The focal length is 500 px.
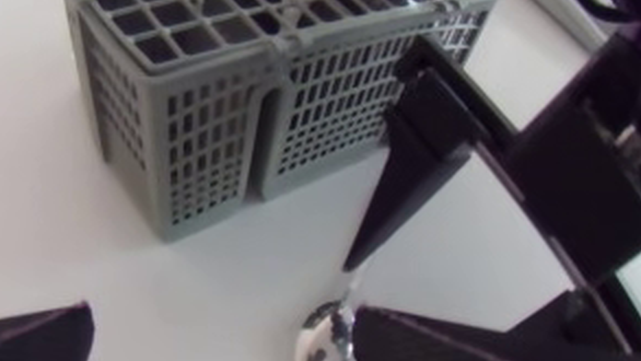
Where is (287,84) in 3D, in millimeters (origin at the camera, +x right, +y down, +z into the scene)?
(-13, -41, 210)

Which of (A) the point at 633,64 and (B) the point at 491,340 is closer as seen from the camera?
(B) the point at 491,340

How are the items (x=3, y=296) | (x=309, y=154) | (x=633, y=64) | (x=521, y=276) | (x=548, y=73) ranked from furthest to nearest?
(x=548, y=73)
(x=521, y=276)
(x=309, y=154)
(x=3, y=296)
(x=633, y=64)

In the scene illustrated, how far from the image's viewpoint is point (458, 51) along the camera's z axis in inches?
11.51

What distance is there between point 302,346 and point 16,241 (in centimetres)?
16.4

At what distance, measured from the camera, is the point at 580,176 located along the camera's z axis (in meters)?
0.112

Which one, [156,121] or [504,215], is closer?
[156,121]

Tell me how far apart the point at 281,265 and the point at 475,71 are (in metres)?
0.261

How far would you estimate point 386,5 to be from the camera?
223 mm

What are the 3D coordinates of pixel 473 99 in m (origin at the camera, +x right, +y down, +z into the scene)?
(0.060, -0.031, 0.185)

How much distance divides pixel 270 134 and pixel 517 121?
24.1 centimetres

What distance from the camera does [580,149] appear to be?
0.364 feet

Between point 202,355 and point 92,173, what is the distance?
0.414 feet

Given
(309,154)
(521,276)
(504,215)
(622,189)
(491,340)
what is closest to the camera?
(491,340)

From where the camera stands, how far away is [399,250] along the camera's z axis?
0.284 metres

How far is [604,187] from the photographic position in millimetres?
109

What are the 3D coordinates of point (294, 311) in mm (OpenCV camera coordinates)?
(-12, 67, 247)

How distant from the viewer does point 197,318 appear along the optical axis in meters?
0.233

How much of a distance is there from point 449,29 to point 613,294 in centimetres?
16.5

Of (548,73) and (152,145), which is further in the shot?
(548,73)

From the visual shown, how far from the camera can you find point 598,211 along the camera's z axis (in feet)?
0.363

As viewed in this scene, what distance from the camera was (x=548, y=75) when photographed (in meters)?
0.444

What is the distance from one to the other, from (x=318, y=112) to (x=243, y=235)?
0.257 ft
